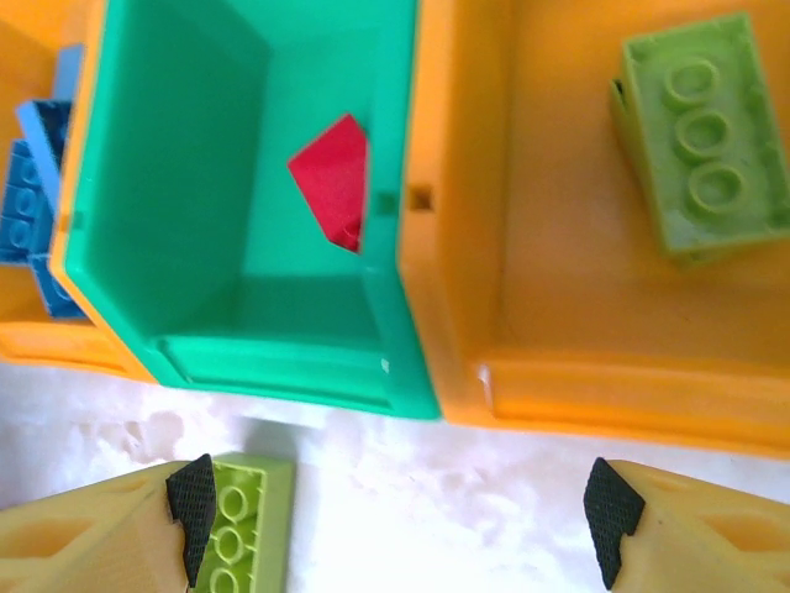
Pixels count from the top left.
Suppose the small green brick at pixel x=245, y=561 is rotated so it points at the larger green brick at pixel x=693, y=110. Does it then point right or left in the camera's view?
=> right
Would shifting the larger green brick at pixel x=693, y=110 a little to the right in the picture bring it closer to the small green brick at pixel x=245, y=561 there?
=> no
